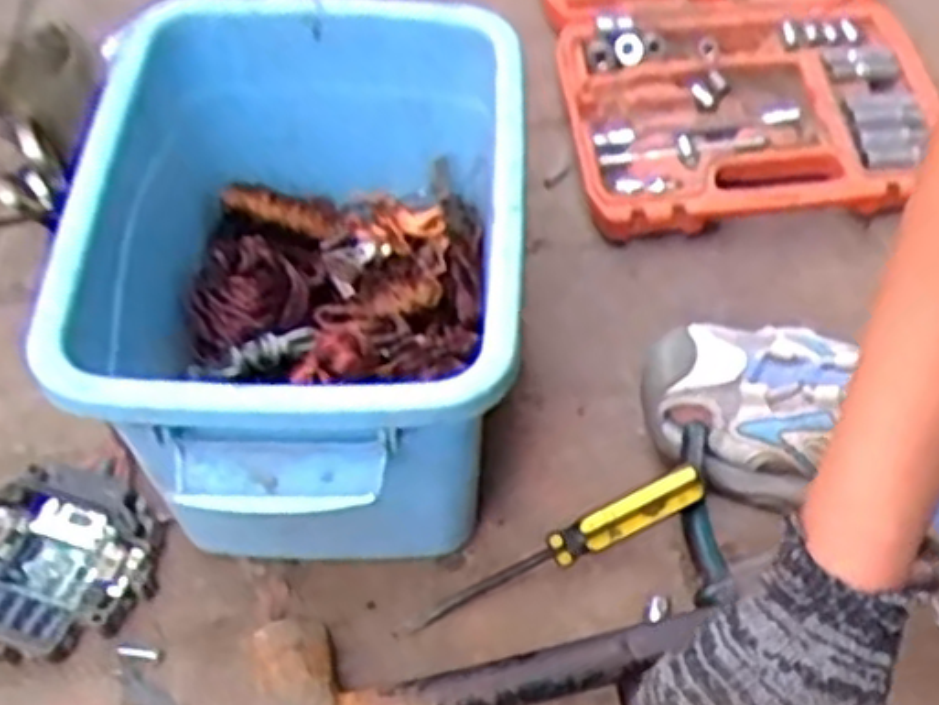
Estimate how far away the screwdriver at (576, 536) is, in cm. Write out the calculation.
Edges: (414, 627), (703, 480)
True span across the view ≈ 16.4 cm
Span in the image = √((703 − 414)² + (627 − 480)²) = 324 px
Focal length ≈ 1100 px
Depth = focal length × true span / span in the image = 1100 × 16.4 / 324 = 55.7 cm
